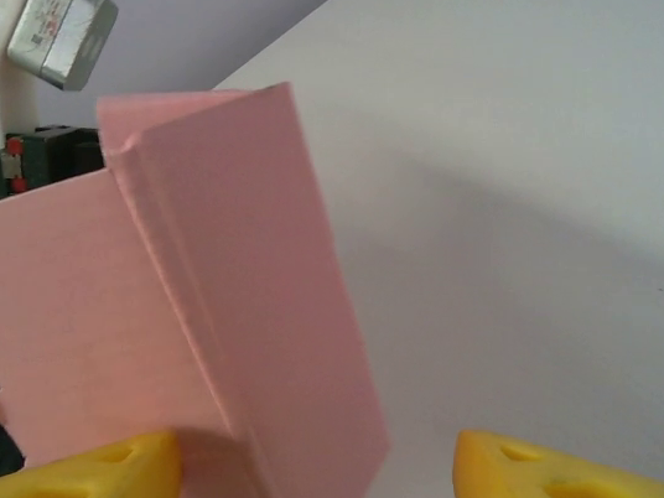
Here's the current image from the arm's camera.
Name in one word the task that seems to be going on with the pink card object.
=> Grasping
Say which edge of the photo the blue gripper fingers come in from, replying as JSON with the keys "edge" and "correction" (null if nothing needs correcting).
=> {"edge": "bottom", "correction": "The gripper fingers are yellow, not blue."}
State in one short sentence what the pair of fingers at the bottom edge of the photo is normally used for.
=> They are used to grip and hold objects.
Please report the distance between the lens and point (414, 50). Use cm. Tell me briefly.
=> I'd say 51.5cm.
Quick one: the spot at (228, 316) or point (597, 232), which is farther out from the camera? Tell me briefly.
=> point (597, 232)
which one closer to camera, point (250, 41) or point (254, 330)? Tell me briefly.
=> Point (254, 330) is in front.
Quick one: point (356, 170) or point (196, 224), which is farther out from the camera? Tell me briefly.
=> Point (356, 170) is further away.
